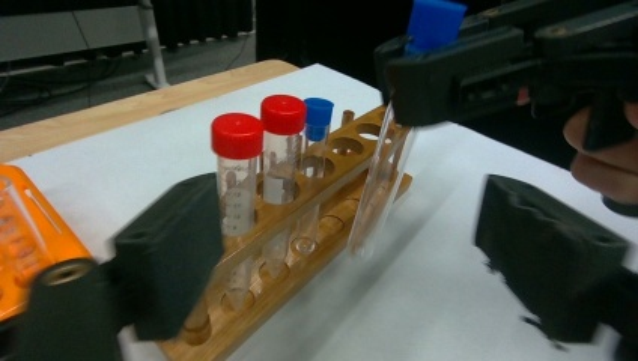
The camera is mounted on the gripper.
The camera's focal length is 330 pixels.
> If I'm looking through this camera, how far away is the wooden tube rack near (x=301, y=206), in meters? Number only.
0.17
> If I'm looking through this camera, how far away is point (x=288, y=271), in meters? Number only.
0.22
> If I'm looking through this camera, how far away is point (x=527, y=15), in meters? Number only.
0.13
> If I'm looking through this camera, how far away is point (x=166, y=148), in meters? Number only.
0.33
> If I'm looking through this camera, how far away is point (x=361, y=315), in meters? Number only.
0.21
> If I'm looking through this camera, how far away is point (x=276, y=331), in meters? Number only.
0.20
> Quick one: depth of point (x=100, y=92), in meters? Number only.
1.61
> Tell me the distance from the camera to point (x=589, y=271). (in meters) Number only.
0.06
